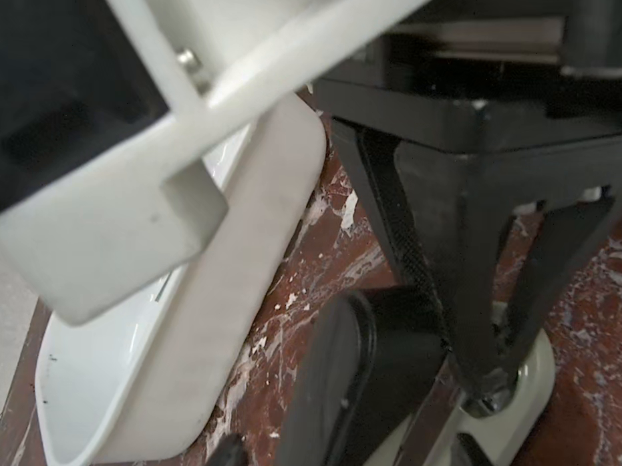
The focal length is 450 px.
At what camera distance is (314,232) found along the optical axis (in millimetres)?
270

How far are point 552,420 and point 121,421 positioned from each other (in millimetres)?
195

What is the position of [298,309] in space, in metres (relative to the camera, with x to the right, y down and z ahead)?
(-0.005, 0.039, 0.257)

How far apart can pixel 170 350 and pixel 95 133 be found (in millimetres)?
194

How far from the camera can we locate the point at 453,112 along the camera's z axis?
0.08 metres

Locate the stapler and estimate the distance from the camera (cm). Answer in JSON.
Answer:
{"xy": [354, 392], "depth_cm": 11.3}

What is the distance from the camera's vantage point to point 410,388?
11.8 centimetres

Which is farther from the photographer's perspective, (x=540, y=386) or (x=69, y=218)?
(x=540, y=386)

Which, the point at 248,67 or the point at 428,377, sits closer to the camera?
the point at 248,67

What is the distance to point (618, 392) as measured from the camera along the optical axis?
0.14 meters

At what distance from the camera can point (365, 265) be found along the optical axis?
0.23m

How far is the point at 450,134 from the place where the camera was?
0.258 ft

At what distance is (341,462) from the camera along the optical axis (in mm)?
117

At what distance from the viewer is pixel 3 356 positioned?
64.6cm

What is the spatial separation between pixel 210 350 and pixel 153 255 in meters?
0.20

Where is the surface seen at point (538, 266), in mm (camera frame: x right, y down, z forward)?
(61, 8, 117)

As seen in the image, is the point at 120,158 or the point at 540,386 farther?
the point at 540,386

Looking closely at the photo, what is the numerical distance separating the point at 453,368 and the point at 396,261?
32 millimetres
